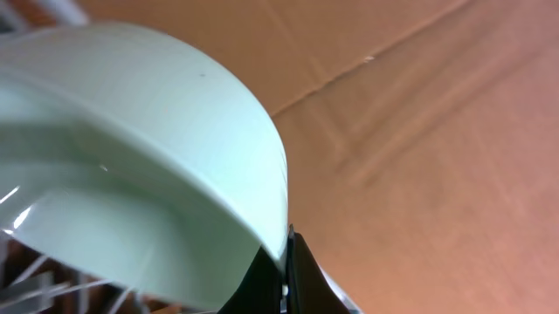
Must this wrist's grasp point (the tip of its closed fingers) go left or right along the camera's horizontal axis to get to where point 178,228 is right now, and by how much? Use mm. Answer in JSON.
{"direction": "left", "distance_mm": 50}

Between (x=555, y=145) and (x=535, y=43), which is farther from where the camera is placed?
(x=555, y=145)

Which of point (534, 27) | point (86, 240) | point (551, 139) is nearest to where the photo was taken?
point (86, 240)

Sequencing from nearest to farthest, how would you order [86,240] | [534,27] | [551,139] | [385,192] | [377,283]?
[86,240] < [534,27] < [551,139] < [385,192] < [377,283]

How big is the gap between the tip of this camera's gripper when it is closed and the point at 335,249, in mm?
264

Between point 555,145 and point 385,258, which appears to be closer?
point 555,145

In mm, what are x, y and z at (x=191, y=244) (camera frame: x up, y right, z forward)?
(-46, -44, 145)

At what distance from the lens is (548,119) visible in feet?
0.669

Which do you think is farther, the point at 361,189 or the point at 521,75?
the point at 361,189

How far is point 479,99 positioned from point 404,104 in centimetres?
5.2

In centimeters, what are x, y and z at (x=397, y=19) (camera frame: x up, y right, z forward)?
(9.3, 8.3, 19.3)

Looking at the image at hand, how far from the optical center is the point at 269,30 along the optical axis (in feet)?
0.714

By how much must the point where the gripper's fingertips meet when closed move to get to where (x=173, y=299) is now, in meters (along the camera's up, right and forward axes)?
(-0.037, -0.051, 0.046)

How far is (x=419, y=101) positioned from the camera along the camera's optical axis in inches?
8.70

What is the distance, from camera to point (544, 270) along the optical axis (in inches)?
10.94

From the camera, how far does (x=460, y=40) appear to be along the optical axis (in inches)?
7.52

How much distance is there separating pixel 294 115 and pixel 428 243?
0.655ft

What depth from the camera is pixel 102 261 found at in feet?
0.451

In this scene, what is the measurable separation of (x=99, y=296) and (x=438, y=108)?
280 mm

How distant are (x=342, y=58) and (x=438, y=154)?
118 mm

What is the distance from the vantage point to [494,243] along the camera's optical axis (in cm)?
27.7

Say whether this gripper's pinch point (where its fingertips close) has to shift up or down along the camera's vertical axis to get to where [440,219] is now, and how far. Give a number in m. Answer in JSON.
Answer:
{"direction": "down", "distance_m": 0.028}

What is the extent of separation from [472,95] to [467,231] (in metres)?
0.145

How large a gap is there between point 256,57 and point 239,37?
0.020 meters

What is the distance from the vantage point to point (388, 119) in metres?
0.235

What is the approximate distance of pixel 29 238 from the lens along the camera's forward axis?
12.5cm

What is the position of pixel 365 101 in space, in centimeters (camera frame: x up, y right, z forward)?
(4.4, 7.3, 23.2)
